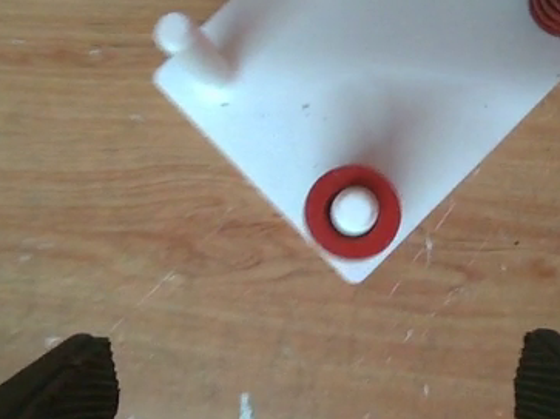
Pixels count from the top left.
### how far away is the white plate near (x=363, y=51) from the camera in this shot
~23.7 cm

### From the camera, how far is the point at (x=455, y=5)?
~23.3 cm

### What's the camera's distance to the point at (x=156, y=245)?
~26.0 cm

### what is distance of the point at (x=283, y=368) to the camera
~25.1 cm

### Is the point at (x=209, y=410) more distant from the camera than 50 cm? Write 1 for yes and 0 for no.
0

